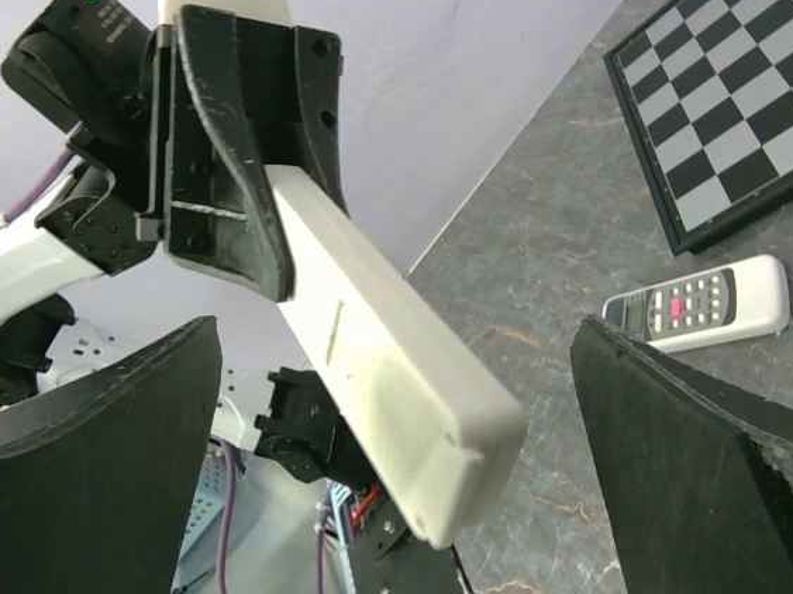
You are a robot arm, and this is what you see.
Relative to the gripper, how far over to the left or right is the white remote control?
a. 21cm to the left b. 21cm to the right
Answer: b
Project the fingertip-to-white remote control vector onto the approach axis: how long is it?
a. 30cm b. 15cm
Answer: b
